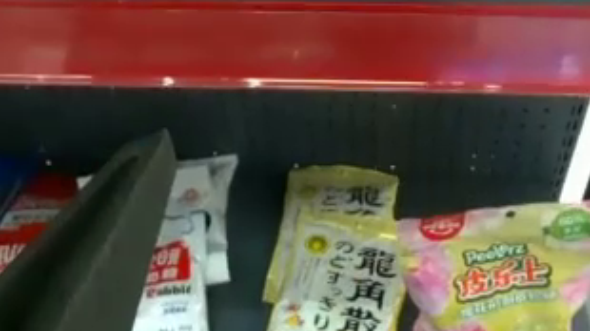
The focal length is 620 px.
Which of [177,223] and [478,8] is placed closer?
[478,8]

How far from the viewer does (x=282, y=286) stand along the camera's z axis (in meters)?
0.660

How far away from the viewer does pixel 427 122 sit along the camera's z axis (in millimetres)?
731

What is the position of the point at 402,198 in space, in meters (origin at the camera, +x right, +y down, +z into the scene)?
(0.134, 0.042, 0.756)

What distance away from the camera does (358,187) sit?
75.0cm

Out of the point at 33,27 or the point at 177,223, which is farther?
the point at 177,223

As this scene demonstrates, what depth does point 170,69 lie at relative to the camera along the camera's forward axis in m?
0.295

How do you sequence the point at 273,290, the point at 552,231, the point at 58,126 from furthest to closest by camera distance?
1. the point at 58,126
2. the point at 273,290
3. the point at 552,231

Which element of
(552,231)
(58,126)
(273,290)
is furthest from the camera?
(58,126)

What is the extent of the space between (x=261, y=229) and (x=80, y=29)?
467mm

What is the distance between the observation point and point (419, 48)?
276 millimetres

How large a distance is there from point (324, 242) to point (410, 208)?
5.06 inches

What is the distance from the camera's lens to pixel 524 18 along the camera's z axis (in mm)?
267

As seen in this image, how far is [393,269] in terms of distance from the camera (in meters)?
0.663

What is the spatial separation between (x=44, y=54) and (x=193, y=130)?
0.476m

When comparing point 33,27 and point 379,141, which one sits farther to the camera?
point 379,141

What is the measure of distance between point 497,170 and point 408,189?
0.118 metres

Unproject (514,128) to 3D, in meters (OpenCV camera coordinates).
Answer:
(0.264, -0.043, 0.723)

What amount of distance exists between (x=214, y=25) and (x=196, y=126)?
49.5cm

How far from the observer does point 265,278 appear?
0.685 m

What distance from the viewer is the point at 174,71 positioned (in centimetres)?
29.5

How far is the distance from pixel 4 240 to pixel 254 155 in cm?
29.1

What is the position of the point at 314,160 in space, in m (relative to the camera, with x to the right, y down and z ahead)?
(0.028, -0.004, 0.793)
